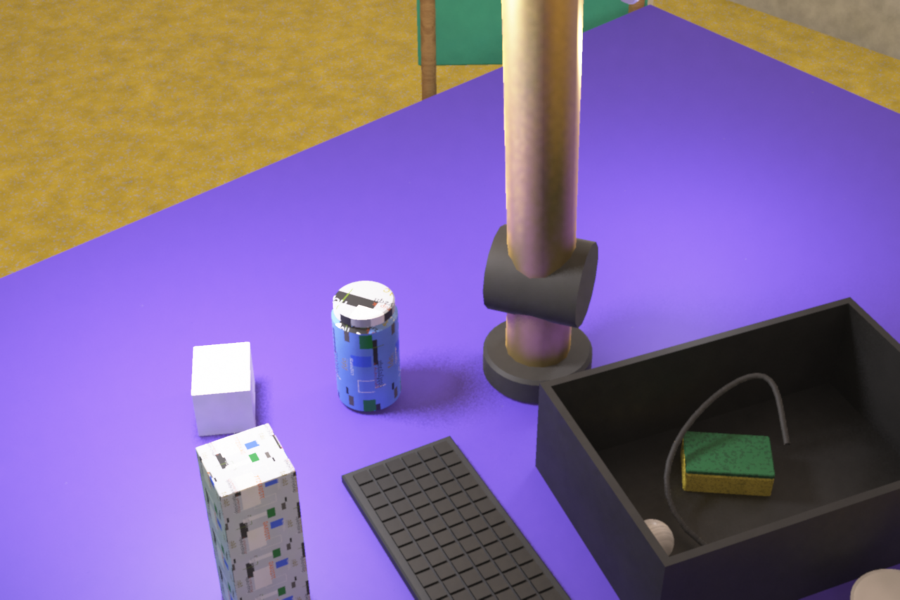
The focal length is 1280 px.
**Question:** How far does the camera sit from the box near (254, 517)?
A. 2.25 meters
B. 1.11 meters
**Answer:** B

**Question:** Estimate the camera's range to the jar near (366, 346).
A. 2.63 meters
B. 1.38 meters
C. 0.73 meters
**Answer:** B

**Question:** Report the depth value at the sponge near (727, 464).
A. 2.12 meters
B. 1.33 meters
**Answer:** B

